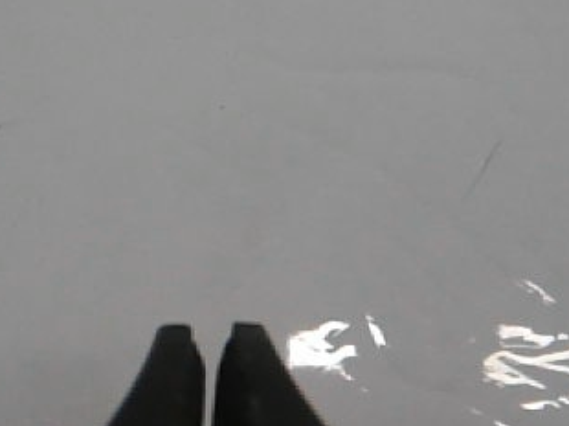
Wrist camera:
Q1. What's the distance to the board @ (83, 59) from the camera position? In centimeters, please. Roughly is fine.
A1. roughly 20 centimeters

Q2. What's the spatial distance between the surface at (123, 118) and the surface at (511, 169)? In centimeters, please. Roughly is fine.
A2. roughly 9 centimeters

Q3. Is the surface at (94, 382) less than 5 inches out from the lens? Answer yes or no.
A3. no

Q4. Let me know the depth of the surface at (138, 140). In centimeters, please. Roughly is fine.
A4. roughly 20 centimeters

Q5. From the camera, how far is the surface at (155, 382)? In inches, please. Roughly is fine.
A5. roughly 4 inches

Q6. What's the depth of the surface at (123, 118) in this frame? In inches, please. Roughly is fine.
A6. roughly 8 inches

